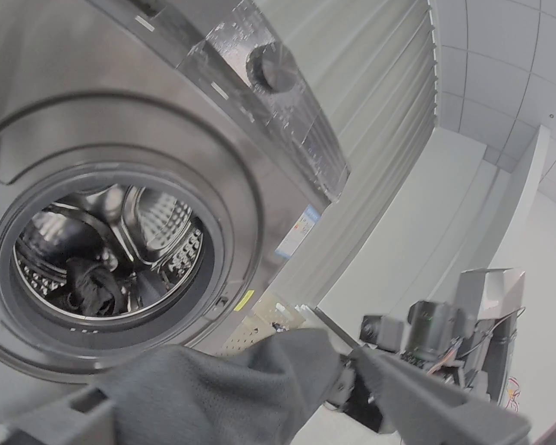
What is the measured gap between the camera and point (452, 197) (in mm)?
2200

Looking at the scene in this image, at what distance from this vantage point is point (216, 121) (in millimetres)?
229

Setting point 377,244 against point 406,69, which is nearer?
point 406,69

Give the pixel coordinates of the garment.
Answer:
(204, 416)

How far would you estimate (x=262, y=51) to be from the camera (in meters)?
0.209

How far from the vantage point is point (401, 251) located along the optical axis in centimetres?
231.6

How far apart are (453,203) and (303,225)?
2.626 m

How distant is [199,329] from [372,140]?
1.638m

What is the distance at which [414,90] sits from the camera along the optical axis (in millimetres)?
1613

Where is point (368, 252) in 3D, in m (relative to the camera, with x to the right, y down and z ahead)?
(1.046, 0.338, 2.469)

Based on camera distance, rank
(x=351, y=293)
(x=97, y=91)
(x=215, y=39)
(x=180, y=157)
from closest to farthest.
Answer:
1. (x=97, y=91)
2. (x=215, y=39)
3. (x=180, y=157)
4. (x=351, y=293)

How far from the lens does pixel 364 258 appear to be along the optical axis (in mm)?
2467

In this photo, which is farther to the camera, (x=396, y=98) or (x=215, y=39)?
(x=396, y=98)

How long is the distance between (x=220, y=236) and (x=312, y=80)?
0.960 m

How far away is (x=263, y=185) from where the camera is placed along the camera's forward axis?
323 mm

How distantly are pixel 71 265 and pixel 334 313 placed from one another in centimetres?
257.2

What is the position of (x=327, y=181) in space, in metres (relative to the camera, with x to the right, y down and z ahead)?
(0.091, -0.076, 0.407)

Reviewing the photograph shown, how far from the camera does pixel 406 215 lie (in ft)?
7.813
